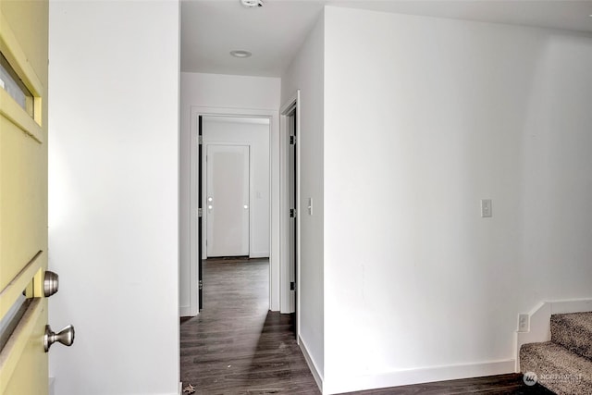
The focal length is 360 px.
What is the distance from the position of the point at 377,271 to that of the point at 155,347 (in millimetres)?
1388

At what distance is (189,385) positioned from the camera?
2332mm

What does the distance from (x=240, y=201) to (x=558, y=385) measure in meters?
5.30

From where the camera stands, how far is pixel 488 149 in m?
2.45

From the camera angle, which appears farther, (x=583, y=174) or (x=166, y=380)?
(x=583, y=174)

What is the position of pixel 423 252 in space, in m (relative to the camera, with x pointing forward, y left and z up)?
(2.36, -0.83, -0.36)

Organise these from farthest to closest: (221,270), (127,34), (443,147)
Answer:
(221,270)
(443,147)
(127,34)

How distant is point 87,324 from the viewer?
1.96 meters

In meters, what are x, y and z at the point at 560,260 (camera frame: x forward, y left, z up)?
(2.56, -1.87, -0.45)

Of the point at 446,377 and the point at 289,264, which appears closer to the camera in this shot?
the point at 446,377

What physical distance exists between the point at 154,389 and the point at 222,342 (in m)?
1.00

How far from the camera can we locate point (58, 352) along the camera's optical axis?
193 cm

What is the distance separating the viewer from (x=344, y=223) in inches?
88.9

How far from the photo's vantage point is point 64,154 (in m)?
1.94

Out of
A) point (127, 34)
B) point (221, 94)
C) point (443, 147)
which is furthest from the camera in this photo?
point (221, 94)

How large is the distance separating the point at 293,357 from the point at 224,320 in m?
1.02

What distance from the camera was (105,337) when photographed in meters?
1.98

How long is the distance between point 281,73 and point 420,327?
8.43ft

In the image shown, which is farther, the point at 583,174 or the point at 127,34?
the point at 583,174

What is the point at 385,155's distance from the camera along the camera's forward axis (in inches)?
90.8

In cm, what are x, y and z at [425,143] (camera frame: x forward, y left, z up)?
(236, -85, 35)

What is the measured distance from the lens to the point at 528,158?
250 centimetres

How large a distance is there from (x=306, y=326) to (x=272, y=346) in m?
0.41
